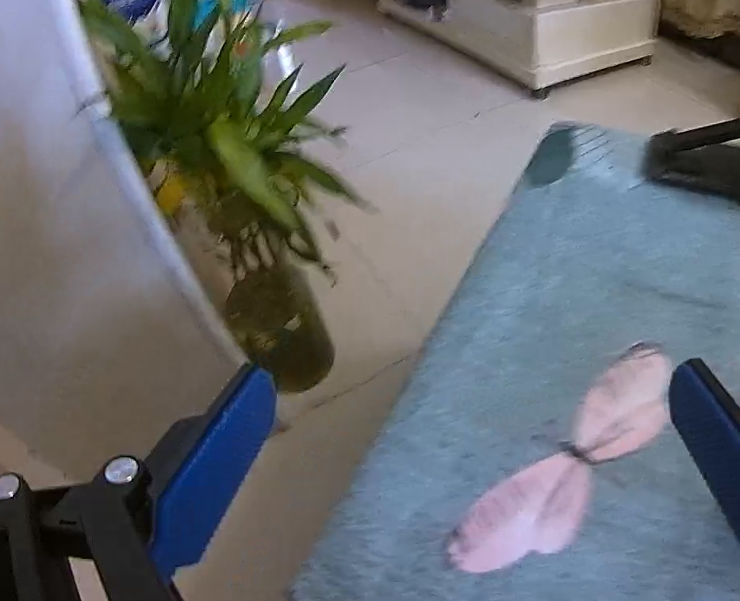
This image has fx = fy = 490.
In terms of distance from the camera, does the spot at (400, 410) exceed the spot at (295, 403)? Return a boolean.
Answer: False
which is nearer, the spot at (278, 274) or the spot at (600, 56)
Answer: spot at (278, 274)
Length of the straight line joining the spot at (295, 403) and the spot at (201, 481) in cm? Number only.
Answer: 78.8
